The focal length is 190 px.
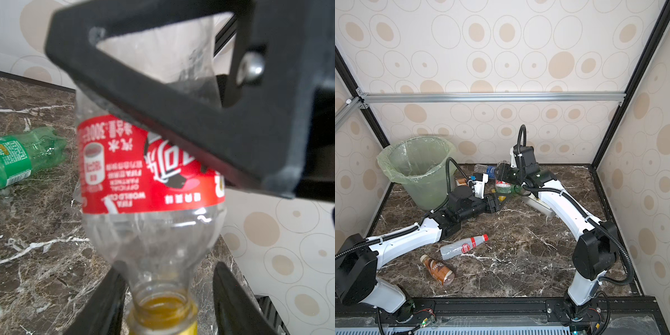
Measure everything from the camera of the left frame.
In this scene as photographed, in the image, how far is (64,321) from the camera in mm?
242

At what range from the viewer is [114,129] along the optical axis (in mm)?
65

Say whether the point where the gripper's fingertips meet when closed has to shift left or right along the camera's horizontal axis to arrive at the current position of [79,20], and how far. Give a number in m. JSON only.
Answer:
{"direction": "left", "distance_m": 0.028}

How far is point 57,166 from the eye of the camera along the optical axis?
34.2 cm

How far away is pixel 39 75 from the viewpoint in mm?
436

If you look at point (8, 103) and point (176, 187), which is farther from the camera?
point (8, 103)

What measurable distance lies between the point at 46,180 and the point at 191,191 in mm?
330

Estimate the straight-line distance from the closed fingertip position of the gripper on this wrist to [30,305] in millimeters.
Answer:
238

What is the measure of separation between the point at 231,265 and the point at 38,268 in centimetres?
48.9

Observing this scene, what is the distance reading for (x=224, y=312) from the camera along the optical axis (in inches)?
3.03

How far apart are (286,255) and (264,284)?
12.2cm

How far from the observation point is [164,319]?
71 millimetres

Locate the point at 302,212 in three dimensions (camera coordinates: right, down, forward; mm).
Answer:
(384, 119, 528)

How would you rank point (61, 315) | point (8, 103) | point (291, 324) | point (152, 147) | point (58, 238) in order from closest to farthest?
point (152, 147), point (61, 315), point (58, 238), point (8, 103), point (291, 324)

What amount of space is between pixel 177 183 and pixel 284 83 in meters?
0.04

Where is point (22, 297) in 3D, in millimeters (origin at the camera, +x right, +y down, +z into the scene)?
(-175, 146, 227)

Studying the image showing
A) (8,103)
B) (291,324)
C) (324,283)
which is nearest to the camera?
(8,103)

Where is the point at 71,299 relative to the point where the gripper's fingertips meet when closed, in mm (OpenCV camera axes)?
(-131, 118, 163)

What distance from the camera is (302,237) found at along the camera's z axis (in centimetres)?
53.2

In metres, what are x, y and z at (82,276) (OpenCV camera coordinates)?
(-0.127, 0.152, 0.281)

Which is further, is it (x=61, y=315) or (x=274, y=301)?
(x=274, y=301)

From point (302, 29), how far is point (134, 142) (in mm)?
52

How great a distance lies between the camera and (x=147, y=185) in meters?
0.06

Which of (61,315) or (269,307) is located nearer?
(61,315)

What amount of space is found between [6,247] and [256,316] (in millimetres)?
299

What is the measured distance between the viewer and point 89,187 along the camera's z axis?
0.228 feet

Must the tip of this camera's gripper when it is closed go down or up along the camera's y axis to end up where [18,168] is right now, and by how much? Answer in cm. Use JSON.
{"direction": "up", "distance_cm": 5.0}
